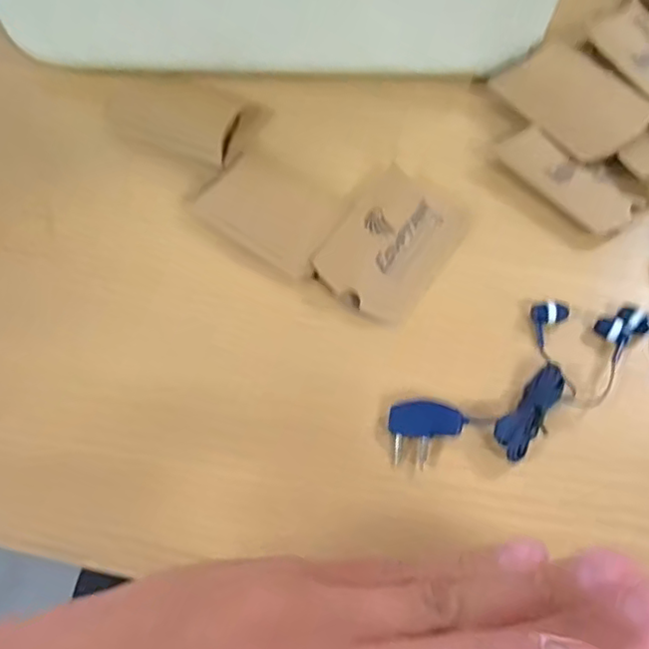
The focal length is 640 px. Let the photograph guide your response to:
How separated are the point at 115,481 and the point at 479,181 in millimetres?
253

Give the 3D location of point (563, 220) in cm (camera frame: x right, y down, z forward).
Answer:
(13.7, -5.9, 36.2)

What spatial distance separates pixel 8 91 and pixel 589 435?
1.328 ft

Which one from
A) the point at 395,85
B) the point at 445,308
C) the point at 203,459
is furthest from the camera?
the point at 395,85

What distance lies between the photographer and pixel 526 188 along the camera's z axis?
14.48 inches

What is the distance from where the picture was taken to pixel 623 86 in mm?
387

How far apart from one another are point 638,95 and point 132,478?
1.177 feet

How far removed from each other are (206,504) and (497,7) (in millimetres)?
319

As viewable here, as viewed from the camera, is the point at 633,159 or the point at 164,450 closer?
the point at 164,450

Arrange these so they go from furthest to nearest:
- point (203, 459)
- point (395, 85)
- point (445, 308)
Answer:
point (395, 85) > point (445, 308) > point (203, 459)

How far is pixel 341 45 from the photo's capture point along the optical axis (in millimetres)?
405

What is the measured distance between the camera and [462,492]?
0.30 m

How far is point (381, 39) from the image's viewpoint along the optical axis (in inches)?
15.78

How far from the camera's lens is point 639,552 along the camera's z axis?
0.29 meters

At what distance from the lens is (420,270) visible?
34.6cm

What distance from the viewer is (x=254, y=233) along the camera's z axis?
357 mm

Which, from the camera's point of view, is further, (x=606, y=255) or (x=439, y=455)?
(x=606, y=255)

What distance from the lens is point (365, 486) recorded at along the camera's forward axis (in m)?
0.30

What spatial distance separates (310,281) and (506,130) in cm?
15.3

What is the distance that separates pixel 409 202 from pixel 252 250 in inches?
3.59

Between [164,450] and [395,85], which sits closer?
[164,450]

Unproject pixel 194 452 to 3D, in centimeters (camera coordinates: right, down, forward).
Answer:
(-6.3, 6.2, 31.1)

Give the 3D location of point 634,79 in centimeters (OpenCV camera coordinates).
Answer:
(19.1, -15.1, 38.9)
